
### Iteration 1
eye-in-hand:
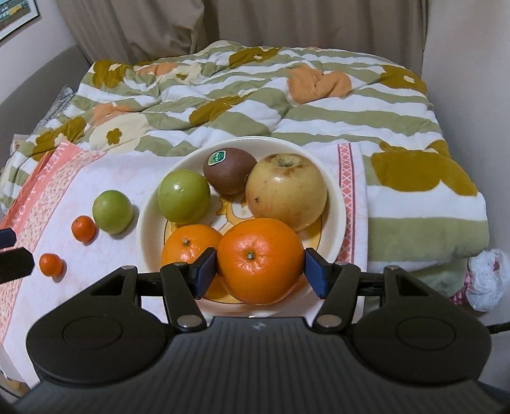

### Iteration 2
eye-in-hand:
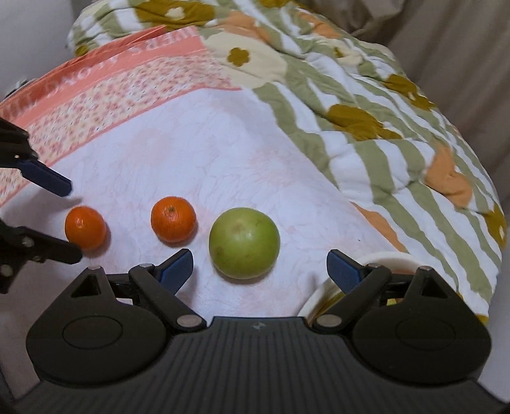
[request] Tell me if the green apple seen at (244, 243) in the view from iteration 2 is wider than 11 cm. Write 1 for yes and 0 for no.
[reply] 0
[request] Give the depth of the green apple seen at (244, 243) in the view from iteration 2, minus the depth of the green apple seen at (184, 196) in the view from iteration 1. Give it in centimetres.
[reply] -6.2
